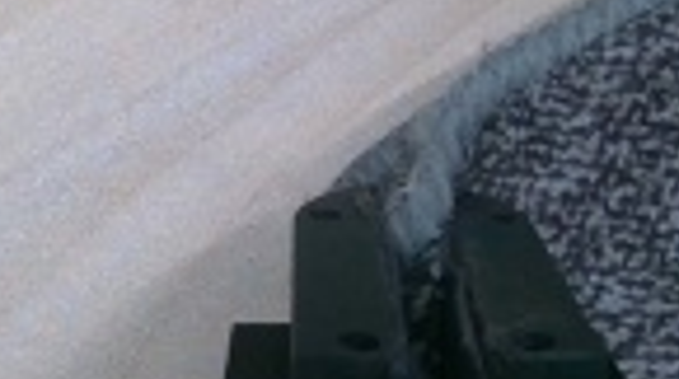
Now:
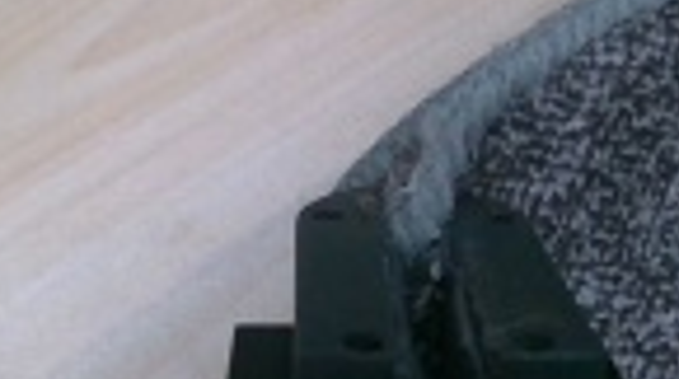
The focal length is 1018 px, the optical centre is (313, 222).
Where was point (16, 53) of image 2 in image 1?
out of view
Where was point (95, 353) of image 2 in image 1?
[73, 148]
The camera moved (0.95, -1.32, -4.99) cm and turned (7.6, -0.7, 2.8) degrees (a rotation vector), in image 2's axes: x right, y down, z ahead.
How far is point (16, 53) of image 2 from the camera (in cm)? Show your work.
Match in image 1: out of view, so can't triangulate
Estimated depth ≈ 19.6 cm
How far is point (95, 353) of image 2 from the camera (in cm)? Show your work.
Match in image 1: (73, 148)
Lens distortion: small
Corrected for the turn = (73, 148) rotated by (-7.6, 0.7, -2.8) degrees = (86, 295)
Shift in y = 295 − 353 = -58 px
Pixels from centre = 295 − 222 = 73 px
Depth = (focal length × move down − pixels from centre × move ahead) / shift = (1018 × (-1.32) − 73 × (-4.99)) / (-58) = (-1343.76 − (-364.27)) / (-58) = -979.49 / (-58) = 16.9 cm
